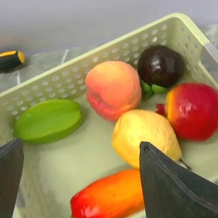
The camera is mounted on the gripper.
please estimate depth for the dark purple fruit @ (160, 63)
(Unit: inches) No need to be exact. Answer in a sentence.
Looking through the camera, the dark purple fruit @ (160, 63) is about 15 in away.
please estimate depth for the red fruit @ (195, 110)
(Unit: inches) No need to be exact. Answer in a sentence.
Looking through the camera, the red fruit @ (195, 110) is about 13 in away.
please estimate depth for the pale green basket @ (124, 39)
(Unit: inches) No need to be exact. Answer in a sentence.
Looking through the camera, the pale green basket @ (124, 39) is about 15 in away.
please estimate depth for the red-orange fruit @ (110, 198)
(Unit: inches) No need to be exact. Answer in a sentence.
Looking through the camera, the red-orange fruit @ (110, 198) is about 13 in away.
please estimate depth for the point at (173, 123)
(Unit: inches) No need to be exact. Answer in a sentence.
Looking through the camera, the point at (173, 123) is about 14 in away.
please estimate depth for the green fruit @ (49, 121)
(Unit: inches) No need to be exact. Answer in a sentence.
Looking through the camera, the green fruit @ (49, 121) is about 15 in away.
